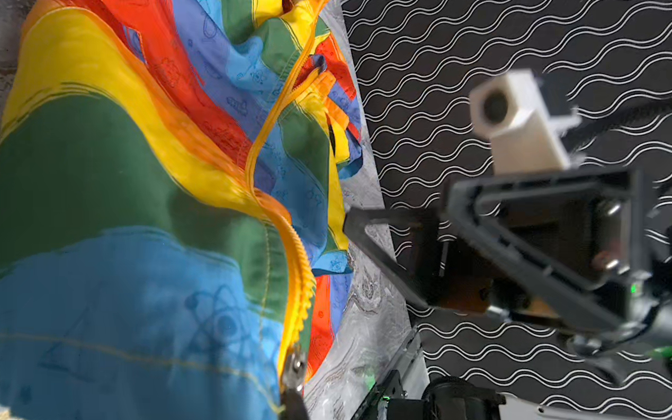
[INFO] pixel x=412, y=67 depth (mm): 783
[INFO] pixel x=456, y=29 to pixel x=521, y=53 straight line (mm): 127
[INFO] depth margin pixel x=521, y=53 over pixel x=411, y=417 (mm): 221
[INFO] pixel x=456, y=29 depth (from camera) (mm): 745
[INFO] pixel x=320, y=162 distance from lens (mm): 401
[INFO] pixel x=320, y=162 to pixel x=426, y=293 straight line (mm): 192
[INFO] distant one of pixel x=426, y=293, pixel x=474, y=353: pixel x=474, y=353
